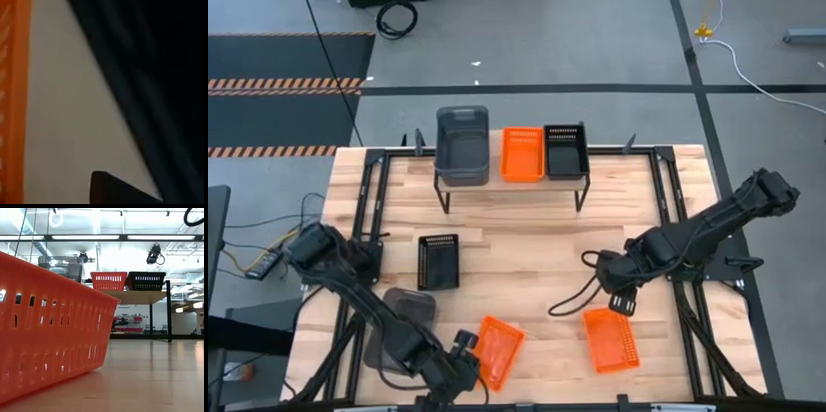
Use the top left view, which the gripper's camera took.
viewer distance to the spot at (109, 203) ... 92 mm
viewer distance to the spot at (47, 2) ... 184 mm
viewer distance to the spot at (69, 76) ... 179 mm
viewer distance to the spot at (92, 82) ... 183 mm
viewer distance to the spot at (17, 155) ... 106 mm
viewer distance to the spot at (117, 193) ... 91 mm
lens-to-spot at (158, 179) distance ... 183 mm
